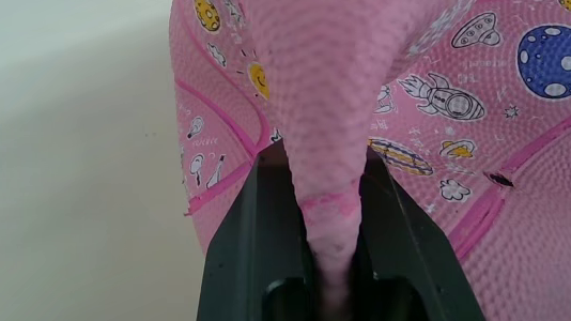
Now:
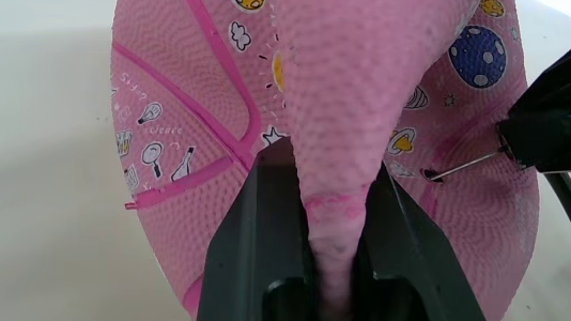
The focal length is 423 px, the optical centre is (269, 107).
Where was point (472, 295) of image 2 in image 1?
on the gripper
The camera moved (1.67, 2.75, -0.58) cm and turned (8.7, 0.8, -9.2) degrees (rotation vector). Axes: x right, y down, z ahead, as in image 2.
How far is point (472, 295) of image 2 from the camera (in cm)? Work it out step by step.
In image 1: it moves with the camera, so can't triangulate
Depth by eye ≈ 5.7 cm
